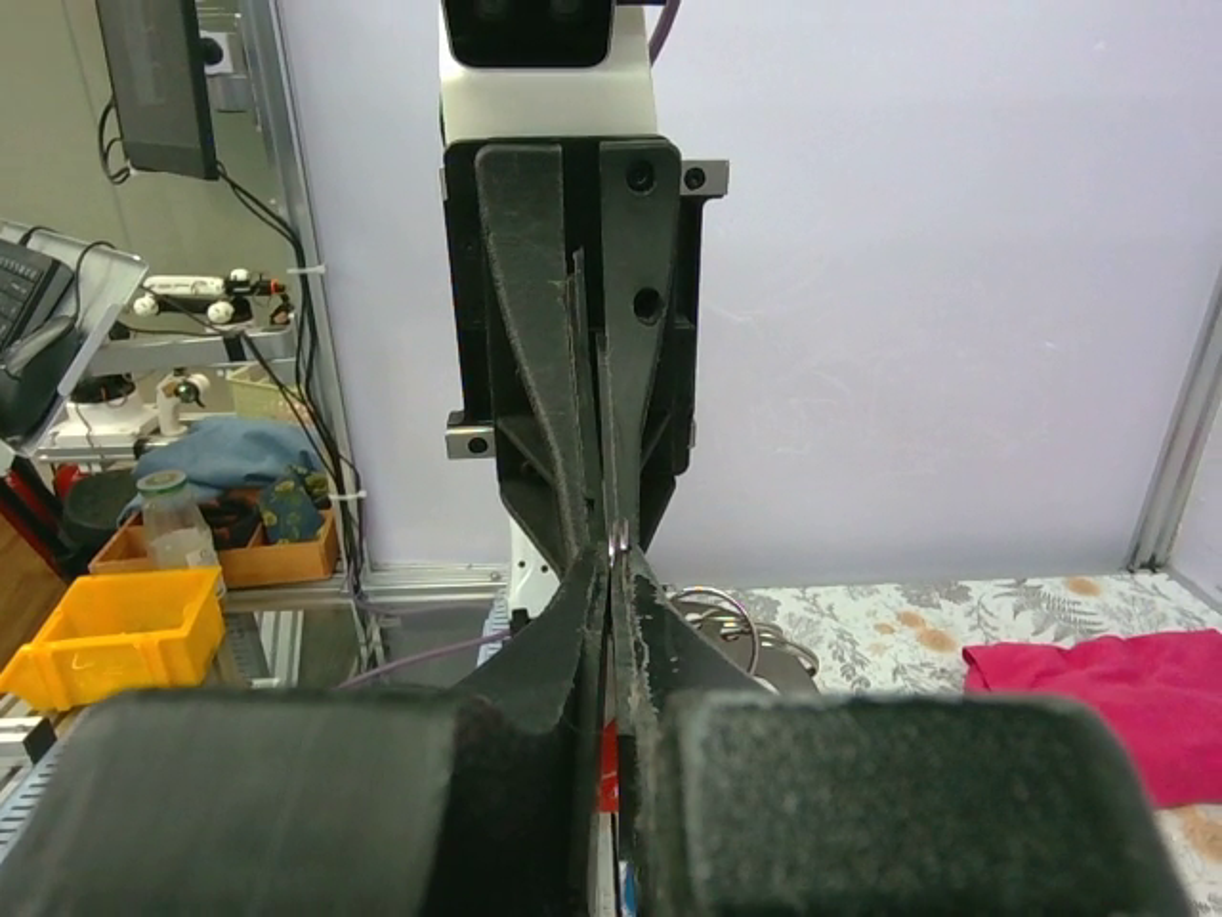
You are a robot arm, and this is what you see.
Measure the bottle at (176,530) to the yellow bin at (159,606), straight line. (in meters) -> Straight line: 0.081m.
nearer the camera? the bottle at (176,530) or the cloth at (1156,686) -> the cloth
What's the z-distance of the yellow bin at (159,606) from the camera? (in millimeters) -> Roughly 781mm.
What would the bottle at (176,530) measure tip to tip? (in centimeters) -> That's around 10.2cm.
